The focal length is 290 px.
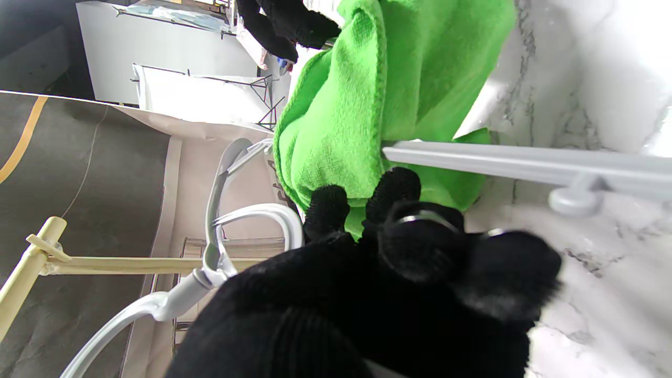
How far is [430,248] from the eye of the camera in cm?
8.1

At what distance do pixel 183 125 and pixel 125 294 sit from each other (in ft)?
1.717

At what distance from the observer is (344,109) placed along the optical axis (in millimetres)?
182

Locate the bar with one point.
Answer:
(525, 162)

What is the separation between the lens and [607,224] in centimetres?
17.2

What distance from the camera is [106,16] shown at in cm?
329.6

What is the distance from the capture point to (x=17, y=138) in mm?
667

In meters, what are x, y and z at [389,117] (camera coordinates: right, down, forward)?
(0.038, -0.052, 0.181)

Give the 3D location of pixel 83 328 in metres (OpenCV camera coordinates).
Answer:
(-0.366, 0.189, 0.420)

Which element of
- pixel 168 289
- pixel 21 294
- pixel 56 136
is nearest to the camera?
pixel 21 294

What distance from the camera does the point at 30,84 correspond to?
10.829 ft

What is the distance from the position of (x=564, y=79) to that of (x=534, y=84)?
2.0 cm

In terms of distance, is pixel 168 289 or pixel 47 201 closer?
pixel 168 289

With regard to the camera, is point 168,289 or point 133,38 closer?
point 168,289

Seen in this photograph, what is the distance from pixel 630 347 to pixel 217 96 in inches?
148.93

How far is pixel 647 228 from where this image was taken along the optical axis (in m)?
0.156

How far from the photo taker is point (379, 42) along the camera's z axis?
0.553 feet

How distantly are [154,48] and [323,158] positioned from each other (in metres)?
4.230
